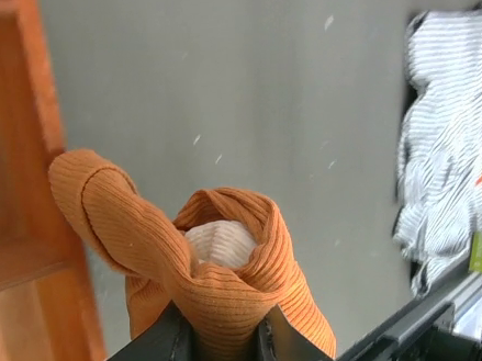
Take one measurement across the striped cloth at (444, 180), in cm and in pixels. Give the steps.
Actual size ≈ 31.5 cm
Edge pixels: (443, 272), (446, 12)
Apparent size = √((446 − 443)² + (272 − 12)²) = 260 px
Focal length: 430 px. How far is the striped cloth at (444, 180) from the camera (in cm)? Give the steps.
Distance from the camera = focal length × actual size / apparent size = 430 × 31.5 / 260 = 52.1 cm
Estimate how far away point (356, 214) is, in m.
0.399
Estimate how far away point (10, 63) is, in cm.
14.7
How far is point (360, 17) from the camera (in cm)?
34.4
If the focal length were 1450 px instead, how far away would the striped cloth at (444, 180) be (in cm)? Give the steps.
Distance from the camera = focal length × actual size / apparent size = 1450 × 31.5 / 260 = 175.7 cm
